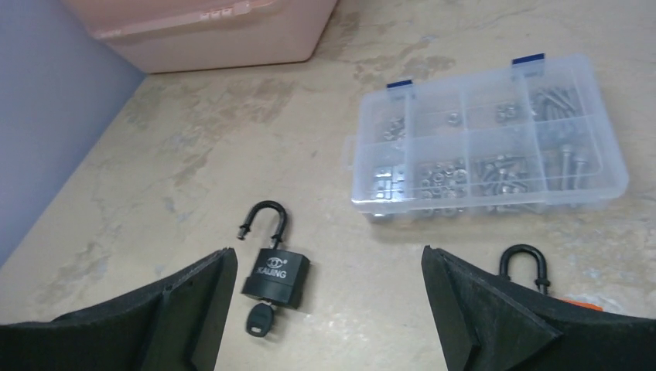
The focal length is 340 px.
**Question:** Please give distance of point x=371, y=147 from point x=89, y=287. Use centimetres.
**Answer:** 40.9 cm

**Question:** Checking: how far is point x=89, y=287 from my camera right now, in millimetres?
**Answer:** 434 mm

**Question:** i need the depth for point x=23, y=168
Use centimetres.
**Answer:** 55.7 cm

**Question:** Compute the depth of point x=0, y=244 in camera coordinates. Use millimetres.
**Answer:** 550 mm

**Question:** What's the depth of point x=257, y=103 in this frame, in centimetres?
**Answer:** 49.0 cm

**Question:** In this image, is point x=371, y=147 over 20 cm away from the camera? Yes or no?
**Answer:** Yes

